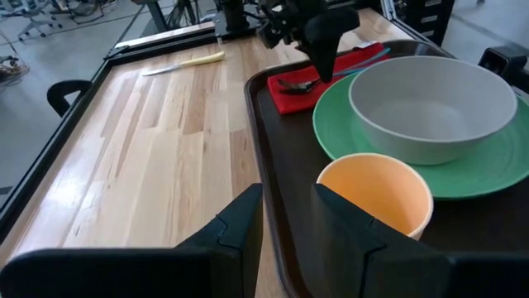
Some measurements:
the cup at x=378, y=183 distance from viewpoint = 248 mm
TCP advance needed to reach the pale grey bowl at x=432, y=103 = 279 mm
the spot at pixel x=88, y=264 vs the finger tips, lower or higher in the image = lower
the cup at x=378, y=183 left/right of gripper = right
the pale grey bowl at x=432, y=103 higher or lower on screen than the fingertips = higher
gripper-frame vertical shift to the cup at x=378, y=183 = down 57 mm
